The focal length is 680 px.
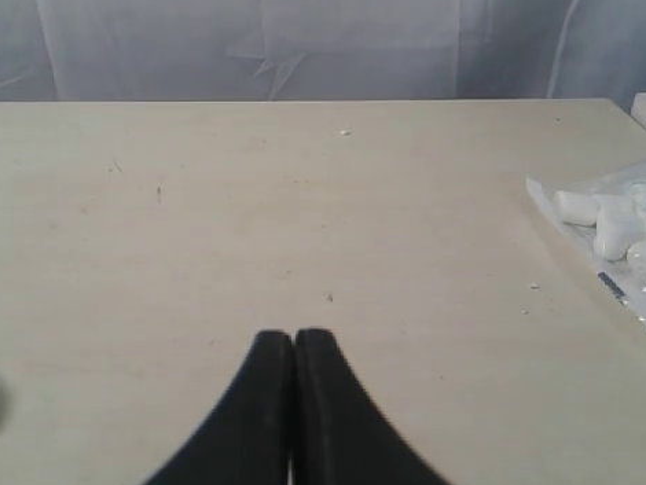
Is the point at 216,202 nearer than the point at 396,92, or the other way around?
the point at 216,202

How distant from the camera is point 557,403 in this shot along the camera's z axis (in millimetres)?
360

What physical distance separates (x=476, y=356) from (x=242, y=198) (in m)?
0.219

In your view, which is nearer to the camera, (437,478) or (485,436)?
(437,478)

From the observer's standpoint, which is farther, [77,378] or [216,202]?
[216,202]

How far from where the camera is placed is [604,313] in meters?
0.419

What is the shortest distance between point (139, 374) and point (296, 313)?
97 millimetres

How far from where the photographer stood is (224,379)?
1.190 ft

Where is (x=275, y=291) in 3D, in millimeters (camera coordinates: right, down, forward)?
(-30, 31, 424)

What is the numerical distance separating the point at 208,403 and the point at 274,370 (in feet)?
0.860

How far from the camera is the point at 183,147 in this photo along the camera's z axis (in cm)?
58.4

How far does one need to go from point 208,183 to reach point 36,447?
0.257 m

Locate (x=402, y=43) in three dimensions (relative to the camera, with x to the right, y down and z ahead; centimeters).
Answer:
(8.8, -22.3, 75.0)

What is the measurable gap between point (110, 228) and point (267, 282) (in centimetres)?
12.9

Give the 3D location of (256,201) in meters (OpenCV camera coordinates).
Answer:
(-0.051, -0.031, 0.512)

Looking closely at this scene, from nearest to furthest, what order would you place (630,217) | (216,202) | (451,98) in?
1. (630,217)
2. (216,202)
3. (451,98)

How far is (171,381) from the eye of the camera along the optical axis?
361 mm

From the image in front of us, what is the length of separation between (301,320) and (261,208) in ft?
0.423

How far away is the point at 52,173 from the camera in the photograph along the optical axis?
21.24 inches

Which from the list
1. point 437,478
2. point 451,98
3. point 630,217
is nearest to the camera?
point 437,478

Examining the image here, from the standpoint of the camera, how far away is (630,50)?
0.769 metres

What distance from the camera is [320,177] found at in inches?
21.45

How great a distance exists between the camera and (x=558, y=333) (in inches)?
15.85
